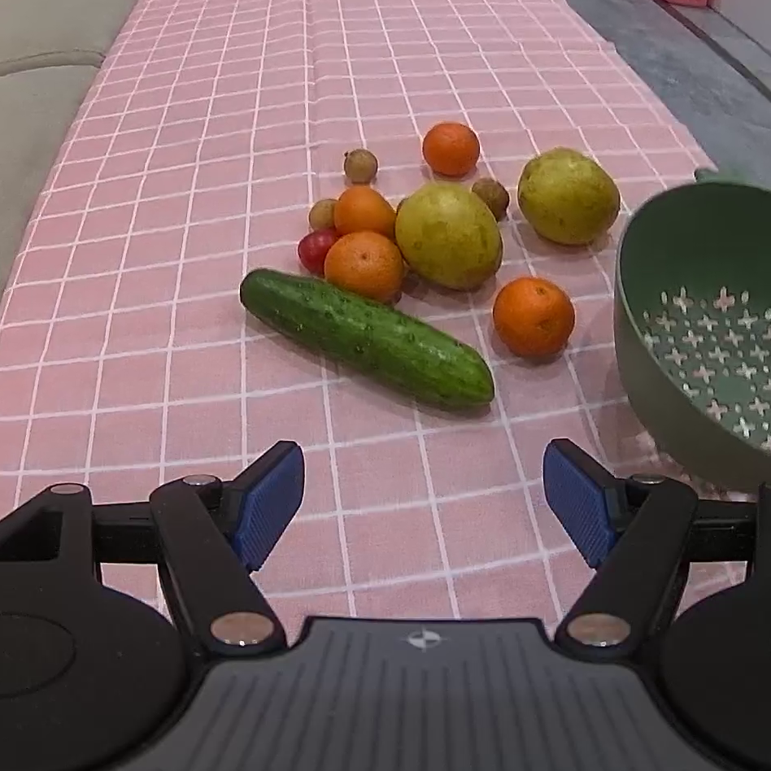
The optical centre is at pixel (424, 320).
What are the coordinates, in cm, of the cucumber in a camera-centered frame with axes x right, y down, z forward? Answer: [-2.4, 1.6, 31.5]
